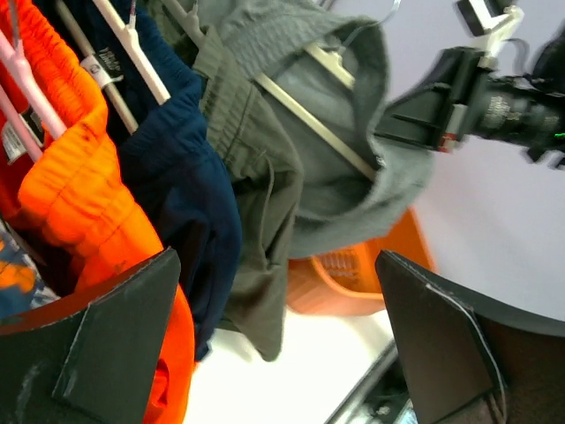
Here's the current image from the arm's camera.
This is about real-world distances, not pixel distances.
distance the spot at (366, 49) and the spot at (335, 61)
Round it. 0.03 m.
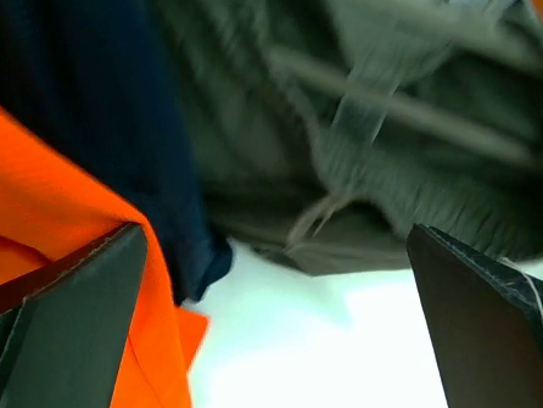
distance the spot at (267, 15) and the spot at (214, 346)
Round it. 0.29 m.
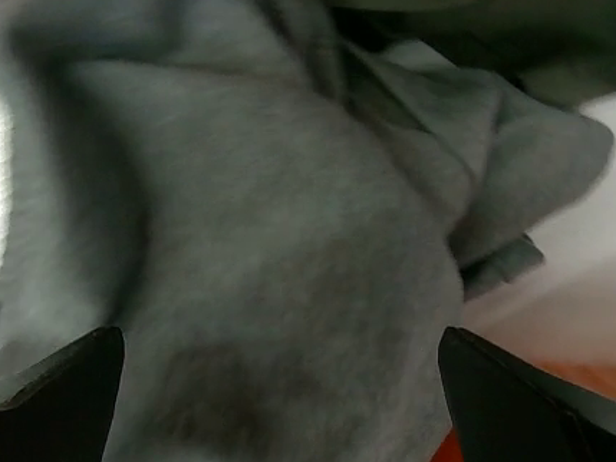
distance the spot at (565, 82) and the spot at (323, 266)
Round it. 0.14 m.
